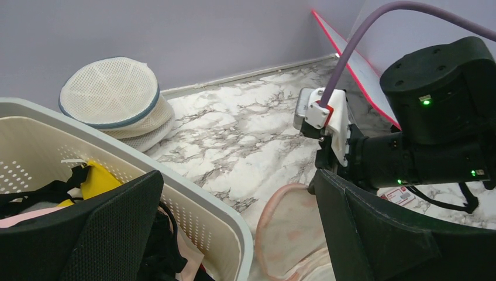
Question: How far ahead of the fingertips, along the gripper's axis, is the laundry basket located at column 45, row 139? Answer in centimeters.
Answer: 14.2 cm.

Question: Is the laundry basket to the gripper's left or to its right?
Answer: Left.

